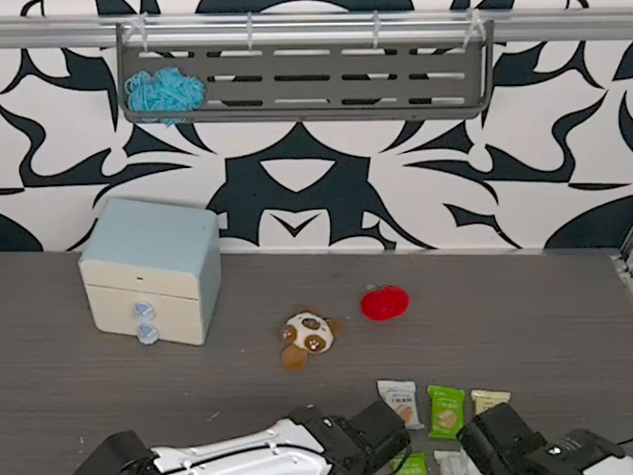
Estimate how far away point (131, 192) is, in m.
1.17
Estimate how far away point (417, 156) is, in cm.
112.0
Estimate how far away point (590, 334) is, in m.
1.13
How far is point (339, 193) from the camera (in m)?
1.16
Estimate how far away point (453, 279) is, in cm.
121.4
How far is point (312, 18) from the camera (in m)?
0.93
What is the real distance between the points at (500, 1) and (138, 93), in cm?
48.2
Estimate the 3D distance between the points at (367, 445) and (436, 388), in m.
0.35
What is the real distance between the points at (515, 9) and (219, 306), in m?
0.59
